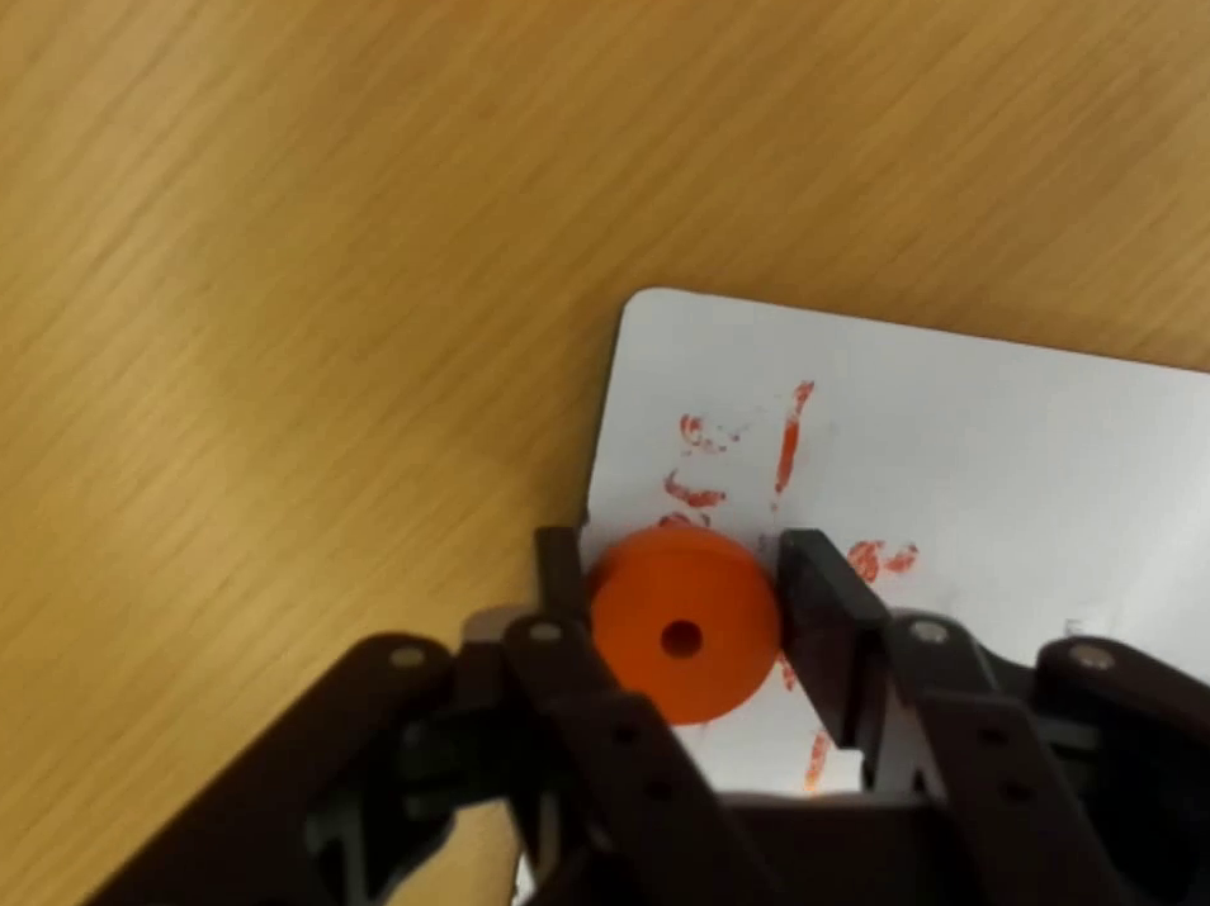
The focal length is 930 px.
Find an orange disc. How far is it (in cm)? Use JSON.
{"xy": [681, 606], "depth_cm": 16.4}
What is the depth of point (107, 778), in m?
0.20
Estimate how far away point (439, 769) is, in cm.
11.6
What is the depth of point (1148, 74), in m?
0.16
